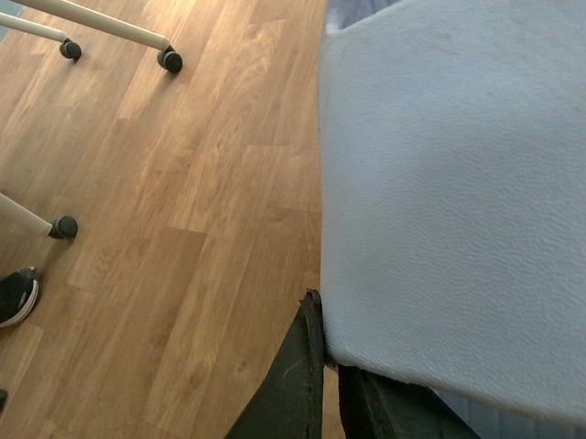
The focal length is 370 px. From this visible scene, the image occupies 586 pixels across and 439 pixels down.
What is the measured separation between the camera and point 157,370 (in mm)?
622

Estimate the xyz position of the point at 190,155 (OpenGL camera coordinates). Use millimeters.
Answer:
(-218, 147, -778)

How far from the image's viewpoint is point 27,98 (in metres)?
1.135

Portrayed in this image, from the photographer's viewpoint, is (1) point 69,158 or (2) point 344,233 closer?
(2) point 344,233

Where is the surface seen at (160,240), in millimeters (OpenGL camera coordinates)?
(-263, -32, -726)

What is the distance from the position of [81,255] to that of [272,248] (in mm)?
465

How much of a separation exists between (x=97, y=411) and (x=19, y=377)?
0.230 metres

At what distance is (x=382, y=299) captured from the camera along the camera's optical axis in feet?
0.224

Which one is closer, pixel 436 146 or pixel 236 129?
pixel 436 146

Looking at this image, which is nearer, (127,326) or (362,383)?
(362,383)

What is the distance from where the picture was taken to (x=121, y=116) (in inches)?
36.44

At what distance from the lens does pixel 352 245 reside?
0.242 feet

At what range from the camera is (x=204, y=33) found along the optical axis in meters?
0.929

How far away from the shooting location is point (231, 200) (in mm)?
691

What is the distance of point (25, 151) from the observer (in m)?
1.025

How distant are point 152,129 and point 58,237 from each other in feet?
1.058

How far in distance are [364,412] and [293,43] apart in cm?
84.2
